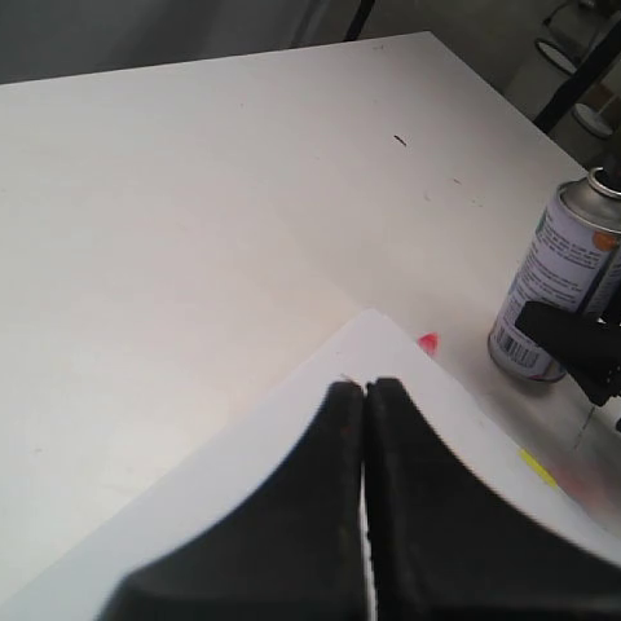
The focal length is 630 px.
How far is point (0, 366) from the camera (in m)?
0.281
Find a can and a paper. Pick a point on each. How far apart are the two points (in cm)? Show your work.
Can: at (568, 278), depth ≈ 37.2 cm
Paper: at (179, 518), depth ≈ 27.5 cm
Difference in the image plane ≈ 22.4 cm
Depth difference = 37.2 - 27.5 = 9.7 cm
Distance = √(difference in the image plane² + depth difference²) = √(22.4² + 9.7²) = 24.4 cm
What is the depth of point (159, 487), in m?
0.278
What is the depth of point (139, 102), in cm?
45.4
